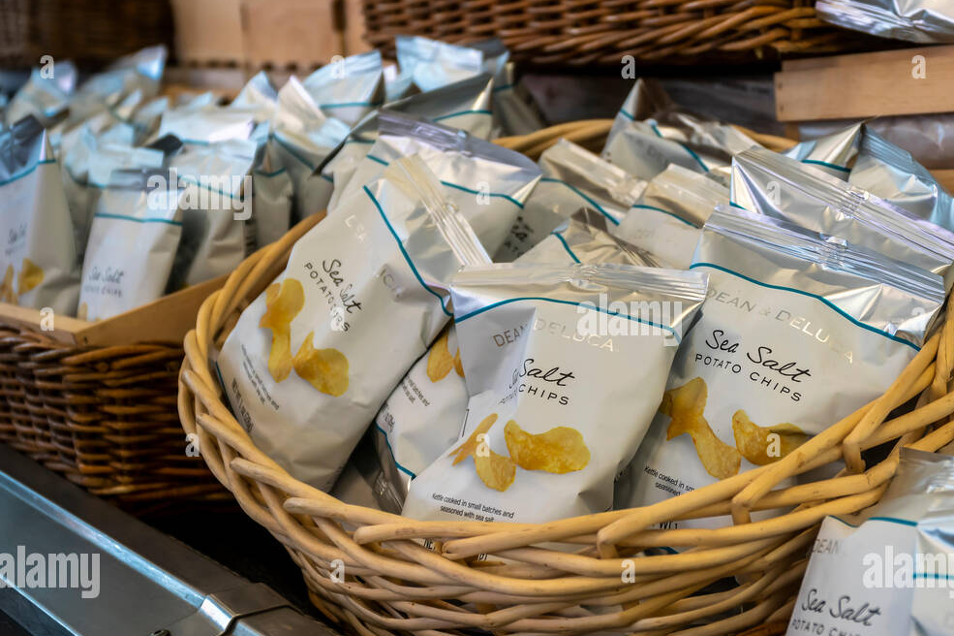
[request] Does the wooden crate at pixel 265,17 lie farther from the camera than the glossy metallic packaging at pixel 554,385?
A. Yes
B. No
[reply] A. Yes
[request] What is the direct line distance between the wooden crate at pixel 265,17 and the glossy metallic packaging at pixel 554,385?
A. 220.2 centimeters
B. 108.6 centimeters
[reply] B. 108.6 centimeters
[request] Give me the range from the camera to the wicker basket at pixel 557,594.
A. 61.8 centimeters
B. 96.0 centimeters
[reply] A. 61.8 centimeters
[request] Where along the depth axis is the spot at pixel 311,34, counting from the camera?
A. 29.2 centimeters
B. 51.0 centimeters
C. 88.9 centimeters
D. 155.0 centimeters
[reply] D. 155.0 centimeters
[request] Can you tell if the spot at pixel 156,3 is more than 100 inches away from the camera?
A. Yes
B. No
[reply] B. No
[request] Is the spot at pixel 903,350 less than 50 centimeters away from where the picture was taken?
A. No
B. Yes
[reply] A. No
